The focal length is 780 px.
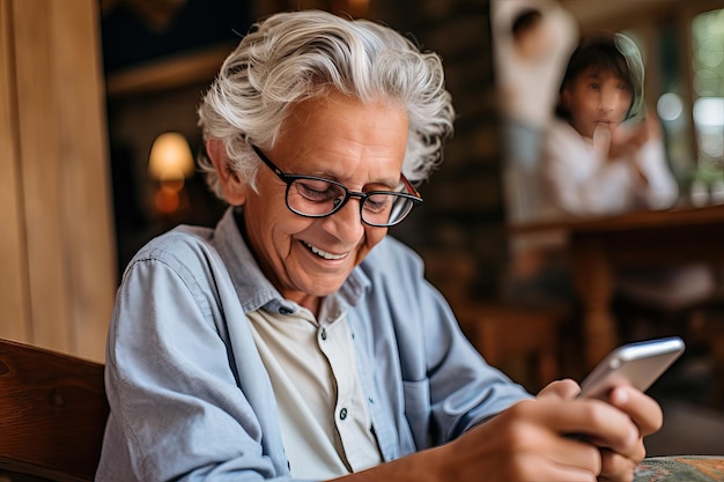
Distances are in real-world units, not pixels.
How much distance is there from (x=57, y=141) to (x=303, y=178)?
1.12 metres

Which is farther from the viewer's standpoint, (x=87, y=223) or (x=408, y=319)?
(x=87, y=223)

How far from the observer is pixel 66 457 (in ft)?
3.01

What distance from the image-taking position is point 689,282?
11.0 feet

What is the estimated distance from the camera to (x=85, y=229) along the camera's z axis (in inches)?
75.1

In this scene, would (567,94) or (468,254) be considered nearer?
(567,94)

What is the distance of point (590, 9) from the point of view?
5391 millimetres

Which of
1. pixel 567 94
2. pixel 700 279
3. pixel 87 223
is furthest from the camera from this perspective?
pixel 700 279

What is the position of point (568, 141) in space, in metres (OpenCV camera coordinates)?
(0.92, -0.44, 3.45)

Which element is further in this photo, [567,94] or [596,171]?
[596,171]

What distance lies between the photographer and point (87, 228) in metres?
1.92

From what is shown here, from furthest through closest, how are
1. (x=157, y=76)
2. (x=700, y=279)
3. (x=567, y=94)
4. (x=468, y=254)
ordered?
(x=157, y=76) → (x=468, y=254) → (x=700, y=279) → (x=567, y=94)

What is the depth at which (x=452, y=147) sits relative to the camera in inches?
186

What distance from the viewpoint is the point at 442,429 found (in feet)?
3.75

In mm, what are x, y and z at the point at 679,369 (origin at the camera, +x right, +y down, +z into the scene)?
(1681, 680, 4105)

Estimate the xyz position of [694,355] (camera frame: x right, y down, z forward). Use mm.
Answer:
(1809, 623, 4219)

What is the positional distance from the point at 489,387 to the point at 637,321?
2793 millimetres

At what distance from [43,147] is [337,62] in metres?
1.12

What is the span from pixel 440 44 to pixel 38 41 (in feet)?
10.8

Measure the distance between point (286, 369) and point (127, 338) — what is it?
24 centimetres

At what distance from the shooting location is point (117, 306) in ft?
2.88

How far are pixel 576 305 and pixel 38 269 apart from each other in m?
2.21

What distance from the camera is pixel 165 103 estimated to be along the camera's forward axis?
6.17 metres
